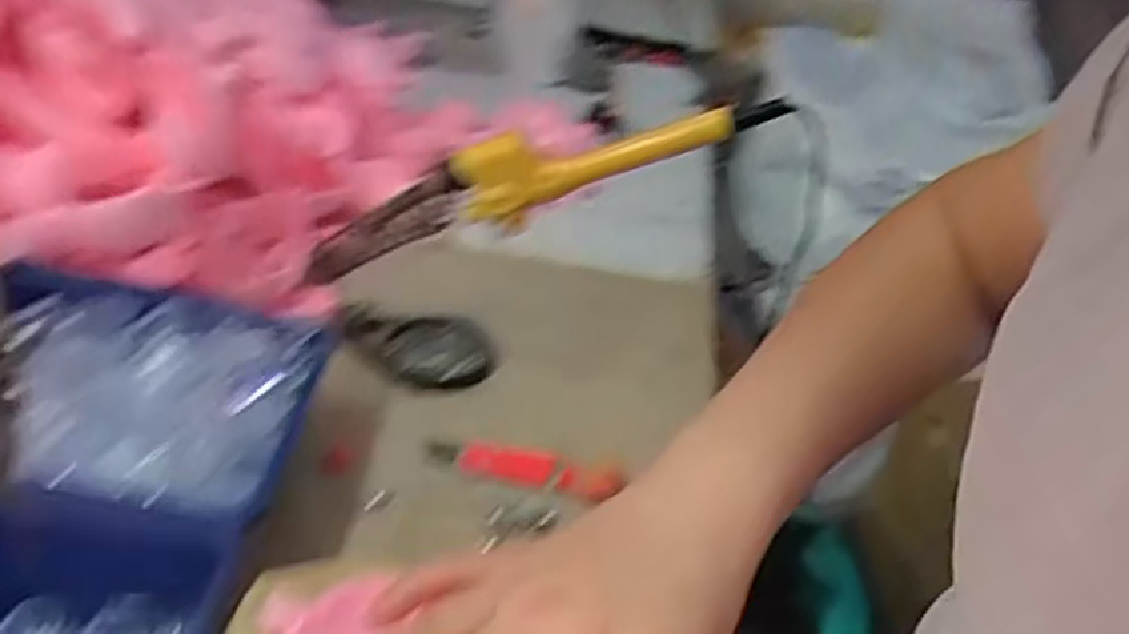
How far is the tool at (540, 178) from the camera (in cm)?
49.3
